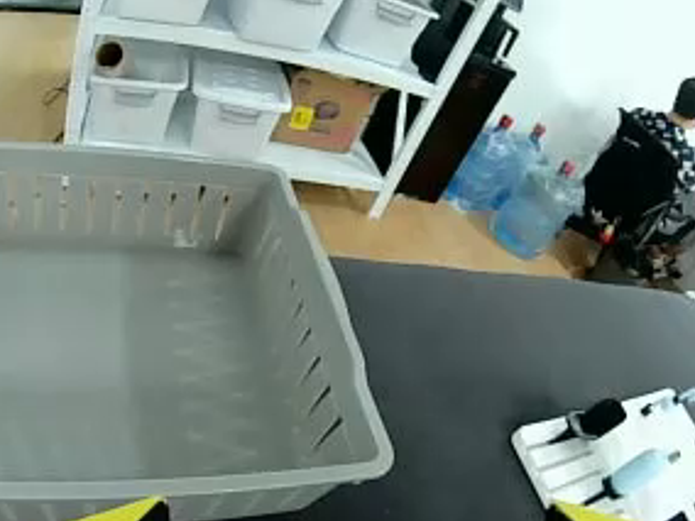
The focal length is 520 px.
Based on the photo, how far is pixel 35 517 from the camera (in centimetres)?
18.1

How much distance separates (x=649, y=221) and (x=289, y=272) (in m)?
2.25

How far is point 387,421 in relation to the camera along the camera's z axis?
34.6 cm

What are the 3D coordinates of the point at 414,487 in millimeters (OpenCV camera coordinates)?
(44, 148, 311)

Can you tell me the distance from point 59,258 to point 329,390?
224 millimetres

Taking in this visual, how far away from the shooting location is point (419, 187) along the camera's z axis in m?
2.23

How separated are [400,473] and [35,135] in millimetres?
1887

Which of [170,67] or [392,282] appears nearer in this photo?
[392,282]

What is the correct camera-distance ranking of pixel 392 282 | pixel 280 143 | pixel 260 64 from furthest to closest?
pixel 280 143 → pixel 260 64 → pixel 392 282

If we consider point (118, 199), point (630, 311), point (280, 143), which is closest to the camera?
point (118, 199)

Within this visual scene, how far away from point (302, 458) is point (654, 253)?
252.5 centimetres

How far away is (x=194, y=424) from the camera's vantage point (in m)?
0.29

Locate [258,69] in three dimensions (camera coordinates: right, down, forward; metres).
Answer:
(-0.304, -0.660, 1.672)

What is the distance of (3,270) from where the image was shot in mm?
309

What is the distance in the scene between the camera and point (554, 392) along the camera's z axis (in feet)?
1.44

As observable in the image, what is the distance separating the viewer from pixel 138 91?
138.5 centimetres

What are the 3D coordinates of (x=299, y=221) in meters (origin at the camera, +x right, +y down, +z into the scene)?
(-0.031, -0.026, 0.341)

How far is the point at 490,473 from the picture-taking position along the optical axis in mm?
343

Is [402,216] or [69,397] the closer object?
[69,397]

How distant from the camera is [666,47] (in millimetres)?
2221

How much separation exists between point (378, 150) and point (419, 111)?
366mm

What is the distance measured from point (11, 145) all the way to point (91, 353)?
16.0cm

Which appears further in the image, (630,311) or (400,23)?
(400,23)
